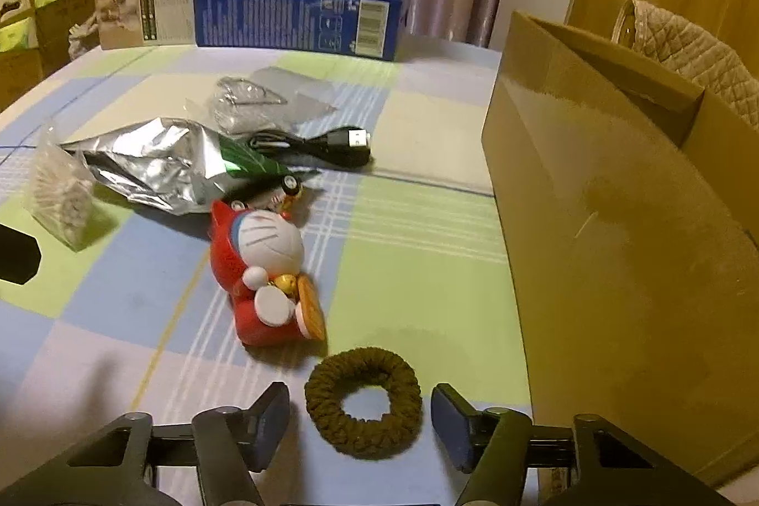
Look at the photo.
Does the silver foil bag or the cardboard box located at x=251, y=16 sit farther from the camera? The cardboard box is farther.
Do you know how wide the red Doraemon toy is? 0.039 m, roughly.
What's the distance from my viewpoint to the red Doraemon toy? The red Doraemon toy sits about 0.172 m away.
